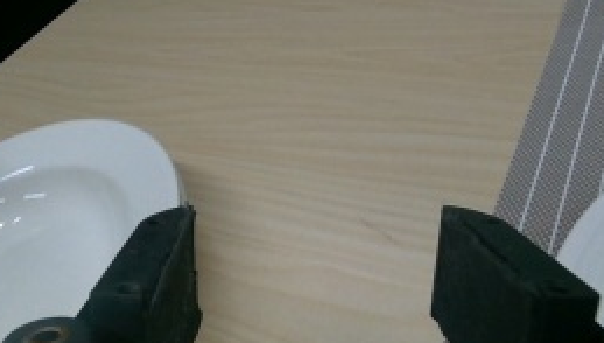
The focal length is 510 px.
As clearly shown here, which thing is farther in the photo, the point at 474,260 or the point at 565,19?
the point at 565,19

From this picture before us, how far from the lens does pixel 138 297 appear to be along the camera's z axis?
2.64 inches

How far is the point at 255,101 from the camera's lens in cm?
34.1

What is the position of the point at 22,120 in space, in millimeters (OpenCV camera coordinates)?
(-235, -43, 416)

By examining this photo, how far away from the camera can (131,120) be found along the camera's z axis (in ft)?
1.206

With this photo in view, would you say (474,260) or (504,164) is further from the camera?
(504,164)

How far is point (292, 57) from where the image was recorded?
36.7cm

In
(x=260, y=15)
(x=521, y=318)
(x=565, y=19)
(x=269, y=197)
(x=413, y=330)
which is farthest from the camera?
(x=260, y=15)

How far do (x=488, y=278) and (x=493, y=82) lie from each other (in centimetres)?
23.4

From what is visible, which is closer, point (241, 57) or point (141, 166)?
point (141, 166)

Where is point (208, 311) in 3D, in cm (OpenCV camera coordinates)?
(-4.4, 6.5, 23.0)

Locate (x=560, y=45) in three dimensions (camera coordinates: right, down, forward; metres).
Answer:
(0.145, -0.070, 0.300)

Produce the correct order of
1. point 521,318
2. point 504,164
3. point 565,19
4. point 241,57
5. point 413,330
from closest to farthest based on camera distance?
point 521,318, point 413,330, point 504,164, point 565,19, point 241,57

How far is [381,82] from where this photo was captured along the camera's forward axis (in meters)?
0.319

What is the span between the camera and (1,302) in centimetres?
25.5

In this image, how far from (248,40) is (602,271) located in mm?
308

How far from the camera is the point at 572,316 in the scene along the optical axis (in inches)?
2.71

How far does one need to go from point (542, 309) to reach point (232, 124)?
27.6 cm

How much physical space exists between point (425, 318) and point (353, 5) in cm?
26.9

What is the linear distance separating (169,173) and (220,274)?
55 millimetres

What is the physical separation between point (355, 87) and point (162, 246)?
254 mm

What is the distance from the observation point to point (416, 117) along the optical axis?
0.288m

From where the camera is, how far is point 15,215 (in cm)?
28.8
